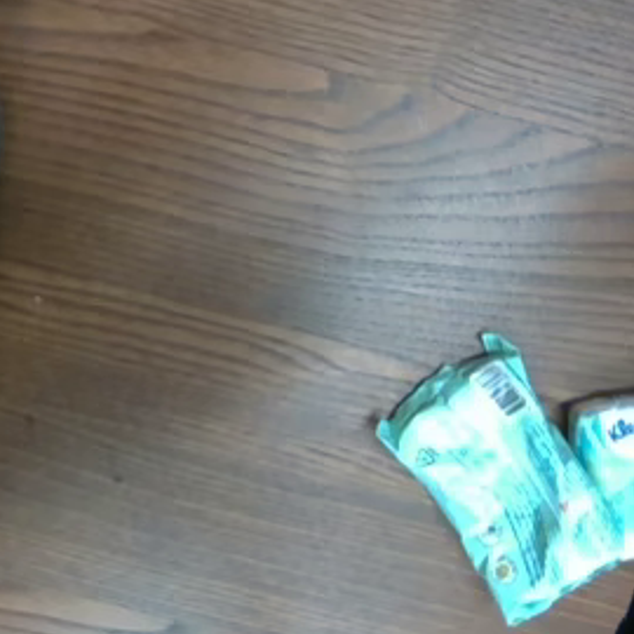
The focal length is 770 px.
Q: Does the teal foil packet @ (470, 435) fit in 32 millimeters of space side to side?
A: no
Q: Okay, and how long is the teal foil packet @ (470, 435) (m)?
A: 0.117 meters
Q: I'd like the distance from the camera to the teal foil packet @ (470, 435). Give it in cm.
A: 35.7 centimeters
